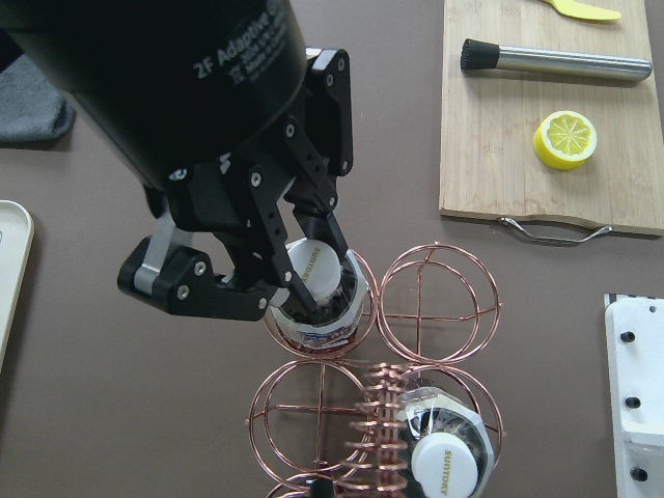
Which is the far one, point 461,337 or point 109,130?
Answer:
point 461,337
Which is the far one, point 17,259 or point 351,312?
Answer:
point 17,259
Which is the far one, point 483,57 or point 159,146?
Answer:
point 483,57
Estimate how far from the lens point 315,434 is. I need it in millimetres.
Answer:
~438 millimetres
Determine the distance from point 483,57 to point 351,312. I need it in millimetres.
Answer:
~352 millimetres
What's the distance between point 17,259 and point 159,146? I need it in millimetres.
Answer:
~415 millimetres
